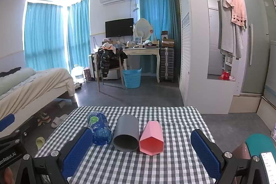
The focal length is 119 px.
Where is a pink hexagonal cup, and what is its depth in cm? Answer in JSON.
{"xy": [151, 138], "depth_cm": 27.2}
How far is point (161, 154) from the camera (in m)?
0.290
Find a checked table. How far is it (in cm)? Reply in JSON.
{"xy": [132, 172], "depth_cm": 24.1}
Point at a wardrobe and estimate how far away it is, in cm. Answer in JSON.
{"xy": [196, 61], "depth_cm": 106.7}
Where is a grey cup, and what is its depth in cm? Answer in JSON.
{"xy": [126, 133], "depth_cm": 28.1}
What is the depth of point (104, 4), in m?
2.295
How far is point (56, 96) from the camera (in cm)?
129.6
